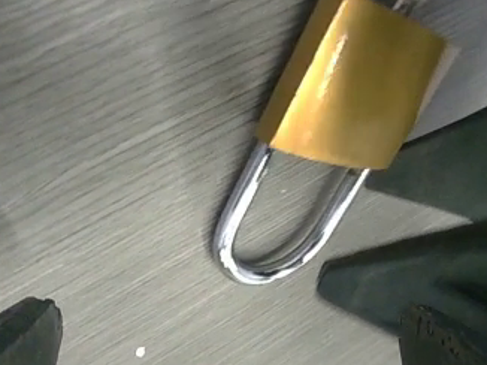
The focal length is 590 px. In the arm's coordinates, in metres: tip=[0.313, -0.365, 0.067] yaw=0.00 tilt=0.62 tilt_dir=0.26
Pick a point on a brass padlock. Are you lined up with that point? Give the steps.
Brass padlock: pixel (365, 68)
Spot straight below the gripper: (137, 205)
Offset right in the image ≈ 0.071 m
Offset up in the image ≈ 0.034 m
Image right, in the arm's axes = (cos(yaw), sin(yaw)) = (cos(0.00), sin(0.00)) = (1.000, 0.000)
Image up, in the arm's axes = (-sin(yaw), cos(yaw)) = (0.000, 1.000)
Move = offset right × image right + offset up × image up = 0.071 × (1.000, 0.000) + 0.034 × (0.000, 1.000) = (0.071, 0.034) m
Target = tip + move = (0.313, -0.365) + (0.071, 0.034) = (0.384, -0.331) m
Distance to move = √(0.071² + 0.034²) = 0.079 m
Lined up (within 0.02 m)? 0.079 ≥ 0.02, so no
